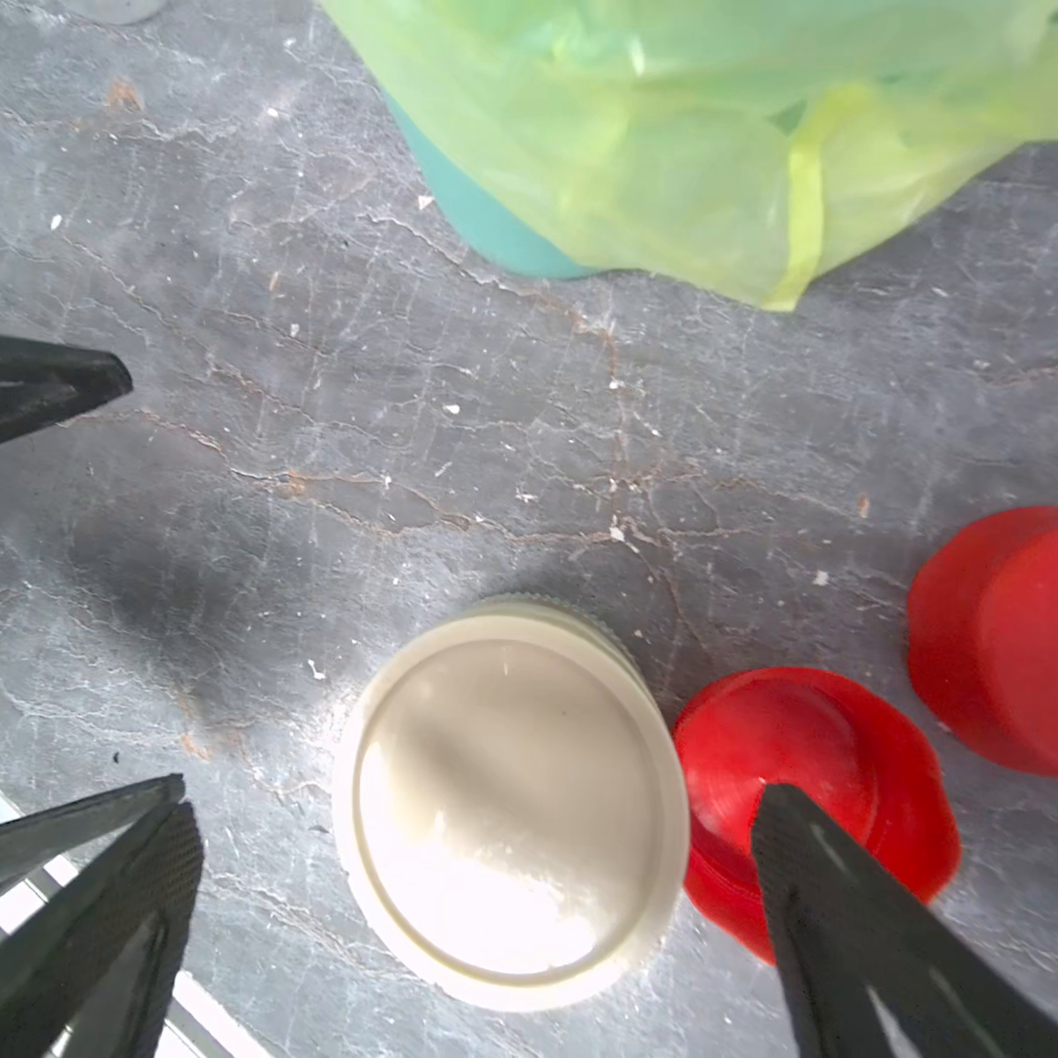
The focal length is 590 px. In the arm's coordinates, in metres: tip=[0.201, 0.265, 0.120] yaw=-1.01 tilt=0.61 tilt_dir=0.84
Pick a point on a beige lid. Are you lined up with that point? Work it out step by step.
Beige lid: at (509, 777)
Where the gripper would land if lowered vertically: (498, 780)
Offset right in the image ≈ 0.003 m
Offset up in the image ≈ 0.001 m
Image right, in the arm's axes = (cos(yaw), sin(yaw)) = (cos(-1.01), sin(-1.01)) = (0.532, -0.847)
Image up, in the arm's axes = (-sin(yaw), cos(yaw)) = (0.847, 0.532)
Move = offset right × image right + offset up × image up = 0.003 × (0.532, -0.847) + 0.001 × (0.847, 0.532) = (0.002, -0.002) m
New position = tip + move = (0.201, 0.265) + (0.002, -0.002) = (0.203, 0.263) m
Length of the move = √(0.002² + (-0.002)²) = 0.003 m
Lined up (within 0.02 m)? 0.003 < 0.02, so yes
